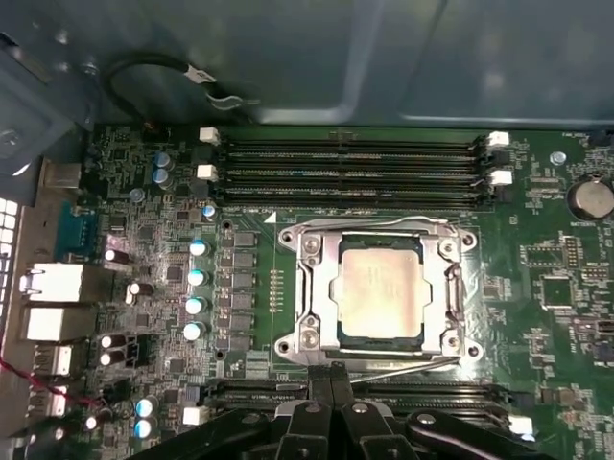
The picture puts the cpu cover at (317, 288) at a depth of 19 centimetres.
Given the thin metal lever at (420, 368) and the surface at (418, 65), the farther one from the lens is the thin metal lever at (420, 368).
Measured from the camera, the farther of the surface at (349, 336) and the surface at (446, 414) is the surface at (349, 336).
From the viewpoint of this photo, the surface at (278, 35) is 15 centimetres away.
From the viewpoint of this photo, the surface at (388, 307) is 18 centimetres away.
